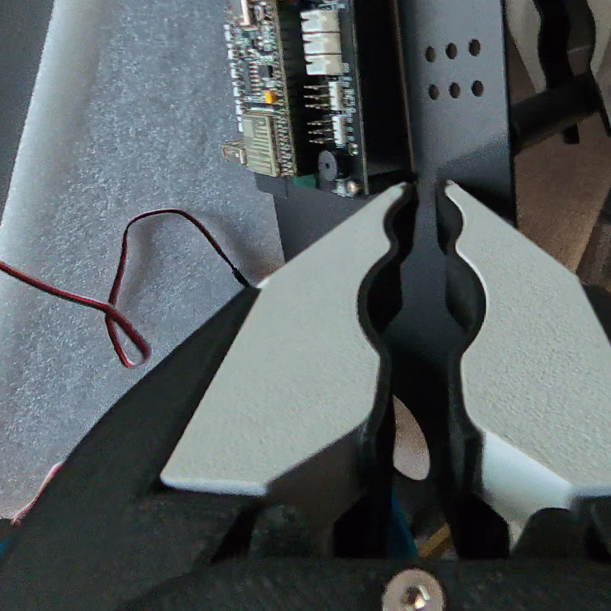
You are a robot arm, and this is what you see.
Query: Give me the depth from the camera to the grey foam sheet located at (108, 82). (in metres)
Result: 0.215 metres.
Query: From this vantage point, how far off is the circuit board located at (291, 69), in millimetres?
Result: 146 millimetres.
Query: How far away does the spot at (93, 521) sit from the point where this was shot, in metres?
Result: 0.072 metres.
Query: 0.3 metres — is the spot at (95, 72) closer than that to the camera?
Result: Yes.
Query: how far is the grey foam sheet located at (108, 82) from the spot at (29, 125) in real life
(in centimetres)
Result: 3.1 centimetres.
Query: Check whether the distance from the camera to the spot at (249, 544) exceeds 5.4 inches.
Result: No.
